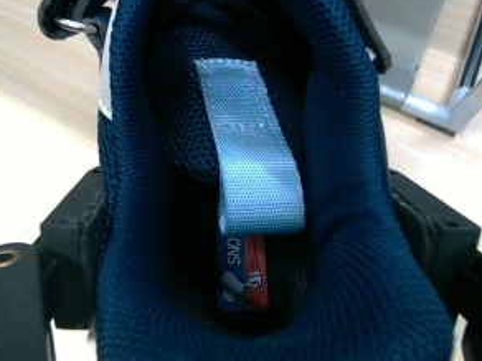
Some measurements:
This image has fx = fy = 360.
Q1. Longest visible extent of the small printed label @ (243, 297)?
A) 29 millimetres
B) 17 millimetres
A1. B

